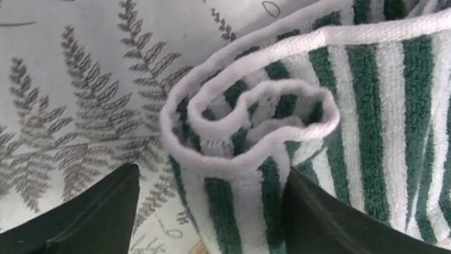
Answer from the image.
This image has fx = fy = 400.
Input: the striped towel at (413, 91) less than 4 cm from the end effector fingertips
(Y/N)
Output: N
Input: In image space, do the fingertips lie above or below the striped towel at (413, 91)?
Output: below
